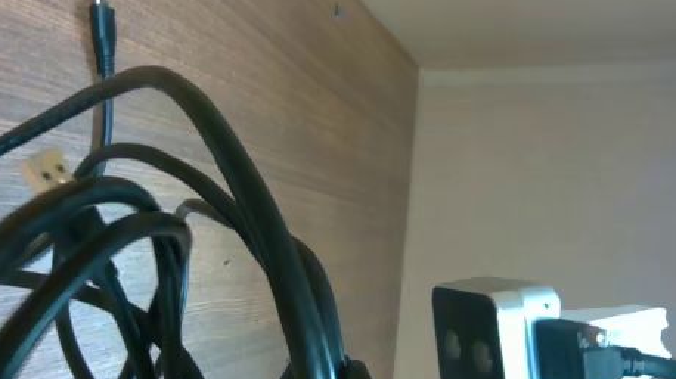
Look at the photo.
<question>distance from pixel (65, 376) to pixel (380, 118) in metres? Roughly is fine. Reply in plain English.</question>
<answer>roughly 0.54 metres</answer>
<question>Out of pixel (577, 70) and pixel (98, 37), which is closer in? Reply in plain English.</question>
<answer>It looks like pixel (98, 37) is nearer.</answer>
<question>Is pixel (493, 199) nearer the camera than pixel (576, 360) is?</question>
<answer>no</answer>
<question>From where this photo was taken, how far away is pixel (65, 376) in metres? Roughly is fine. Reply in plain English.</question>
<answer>About 0.27 metres.</answer>
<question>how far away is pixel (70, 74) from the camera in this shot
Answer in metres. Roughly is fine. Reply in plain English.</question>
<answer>Close to 0.27 metres.</answer>
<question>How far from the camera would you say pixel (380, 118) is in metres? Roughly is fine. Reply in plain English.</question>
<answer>That's 0.72 metres.</answer>
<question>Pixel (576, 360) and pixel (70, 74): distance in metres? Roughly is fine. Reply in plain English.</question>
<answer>Best guess: 0.28 metres.</answer>
